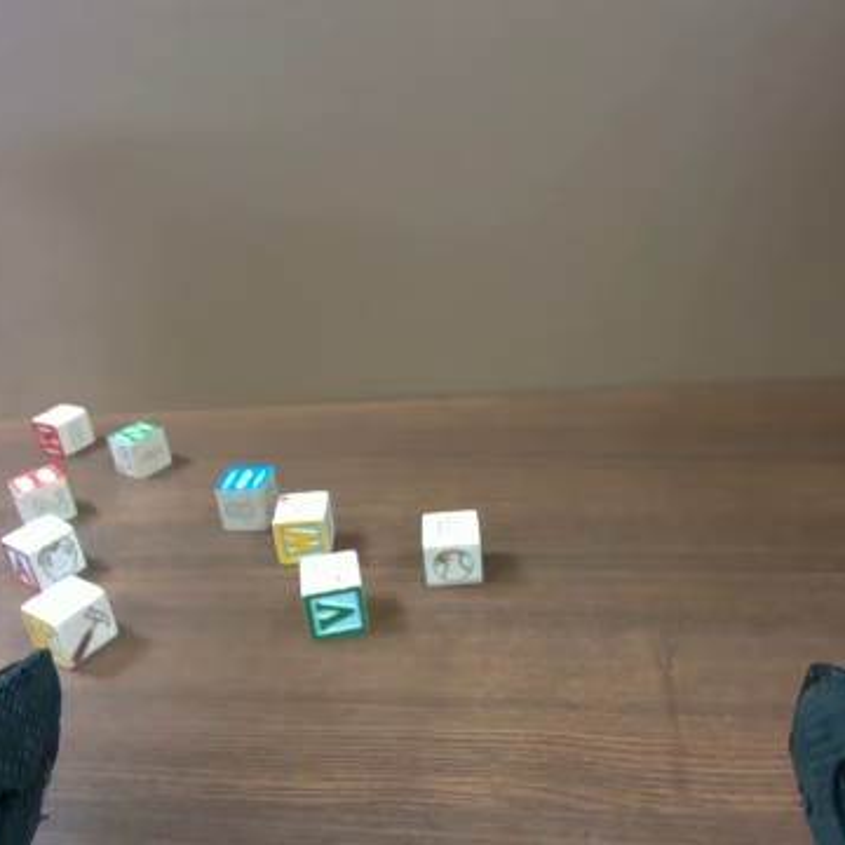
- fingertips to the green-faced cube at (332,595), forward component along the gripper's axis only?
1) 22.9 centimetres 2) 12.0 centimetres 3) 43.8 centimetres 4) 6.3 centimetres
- 1) 22.9 centimetres
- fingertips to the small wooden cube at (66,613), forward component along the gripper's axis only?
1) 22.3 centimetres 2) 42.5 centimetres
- 1) 22.3 centimetres
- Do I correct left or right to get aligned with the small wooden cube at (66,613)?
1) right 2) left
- 2) left
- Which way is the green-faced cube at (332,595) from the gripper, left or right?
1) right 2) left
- 2) left
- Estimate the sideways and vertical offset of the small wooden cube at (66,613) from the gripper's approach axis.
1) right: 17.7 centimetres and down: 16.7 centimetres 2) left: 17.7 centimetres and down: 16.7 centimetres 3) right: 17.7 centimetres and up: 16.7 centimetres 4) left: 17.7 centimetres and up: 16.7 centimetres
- 2) left: 17.7 centimetres and down: 16.7 centimetres
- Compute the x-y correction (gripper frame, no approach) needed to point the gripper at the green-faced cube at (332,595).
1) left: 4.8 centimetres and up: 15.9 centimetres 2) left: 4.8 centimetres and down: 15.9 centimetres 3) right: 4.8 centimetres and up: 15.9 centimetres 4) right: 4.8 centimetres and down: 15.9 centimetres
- 2) left: 4.8 centimetres and down: 15.9 centimetres
